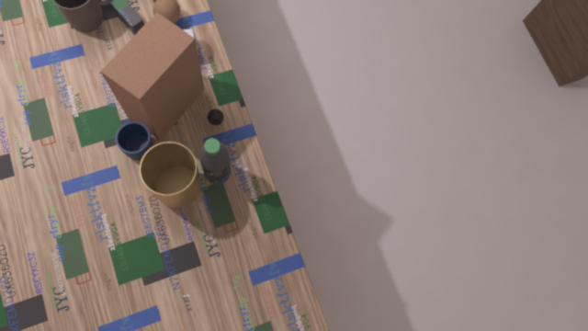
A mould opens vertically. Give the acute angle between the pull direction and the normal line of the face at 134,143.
Around 0°
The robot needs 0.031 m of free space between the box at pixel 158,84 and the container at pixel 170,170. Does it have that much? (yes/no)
Yes
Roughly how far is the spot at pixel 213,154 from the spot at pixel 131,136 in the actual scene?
Around 0.281 m
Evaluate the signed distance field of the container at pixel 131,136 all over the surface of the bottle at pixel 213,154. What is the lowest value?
Around 0.123 m
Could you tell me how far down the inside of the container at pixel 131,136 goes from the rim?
Around 0.060 m
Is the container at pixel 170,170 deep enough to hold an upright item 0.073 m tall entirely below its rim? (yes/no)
Yes
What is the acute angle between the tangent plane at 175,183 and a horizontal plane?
Around 0°
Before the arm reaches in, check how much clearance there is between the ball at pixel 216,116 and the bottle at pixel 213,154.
Around 0.077 m
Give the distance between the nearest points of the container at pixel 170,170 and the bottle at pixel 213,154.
Around 0.009 m
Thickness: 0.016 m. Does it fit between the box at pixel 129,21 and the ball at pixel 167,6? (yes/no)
Yes
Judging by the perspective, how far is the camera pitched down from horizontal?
Around 72°
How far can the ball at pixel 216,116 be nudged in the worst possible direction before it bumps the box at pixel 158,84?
Around 0.052 m
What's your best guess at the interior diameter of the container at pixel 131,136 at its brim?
Around 0.066 m
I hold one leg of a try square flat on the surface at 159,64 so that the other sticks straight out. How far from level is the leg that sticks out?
Around 90°
